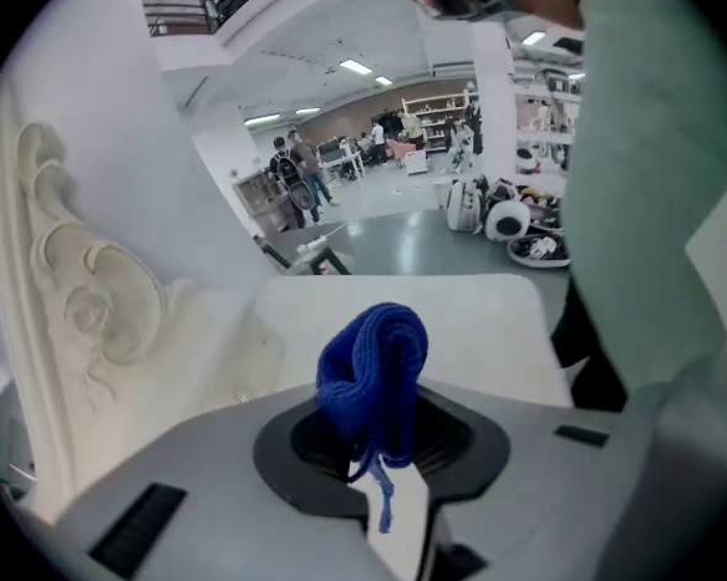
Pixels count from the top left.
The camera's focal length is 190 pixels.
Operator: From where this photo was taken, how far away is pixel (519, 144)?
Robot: 116.3 centimeters
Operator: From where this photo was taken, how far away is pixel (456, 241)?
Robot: 149.9 centimeters
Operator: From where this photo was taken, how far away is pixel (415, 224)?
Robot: 193.3 centimeters
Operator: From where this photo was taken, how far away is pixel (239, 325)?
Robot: 17.7 centimeters
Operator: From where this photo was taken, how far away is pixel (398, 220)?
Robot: 210.2 centimeters
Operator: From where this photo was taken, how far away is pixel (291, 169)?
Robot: 284.6 centimeters
